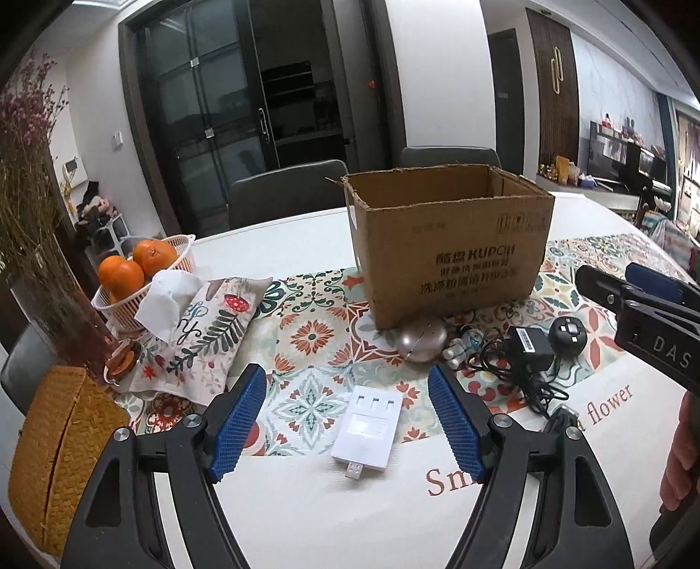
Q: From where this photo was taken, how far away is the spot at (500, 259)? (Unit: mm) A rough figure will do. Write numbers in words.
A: two hundred sixty-six millimetres
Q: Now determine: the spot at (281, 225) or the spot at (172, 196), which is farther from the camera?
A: the spot at (172, 196)
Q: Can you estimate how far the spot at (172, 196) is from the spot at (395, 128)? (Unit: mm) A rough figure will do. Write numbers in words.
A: one thousand four hundred thirty-six millimetres
